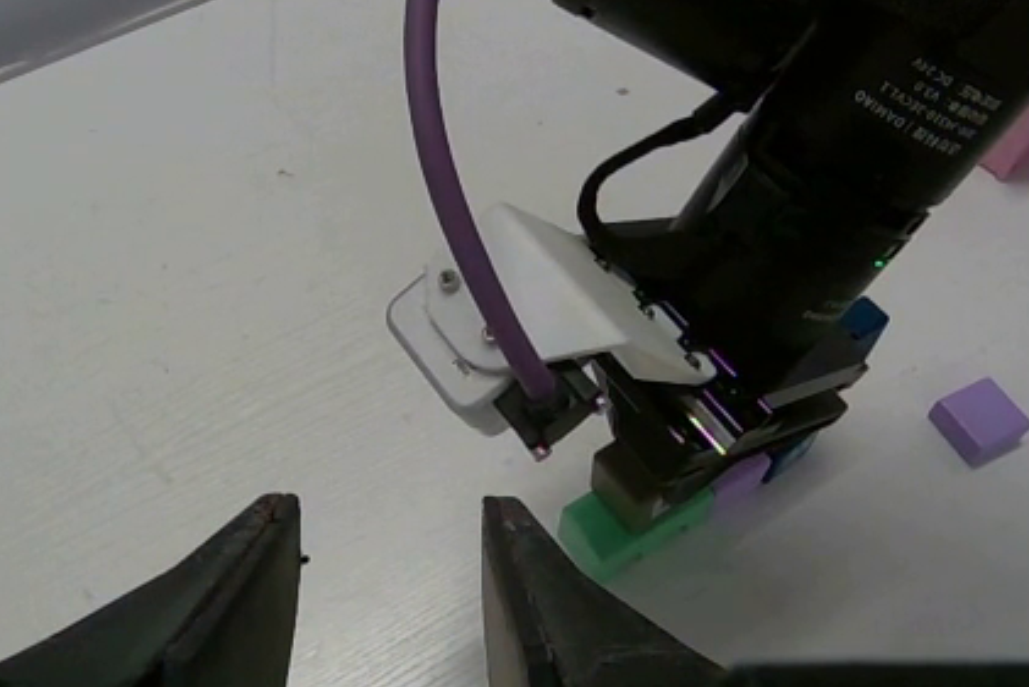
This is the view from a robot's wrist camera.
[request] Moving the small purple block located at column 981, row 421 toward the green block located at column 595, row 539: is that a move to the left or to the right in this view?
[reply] Left.
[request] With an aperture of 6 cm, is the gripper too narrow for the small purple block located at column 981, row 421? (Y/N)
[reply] N.
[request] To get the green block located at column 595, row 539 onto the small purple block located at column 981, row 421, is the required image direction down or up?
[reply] Up.
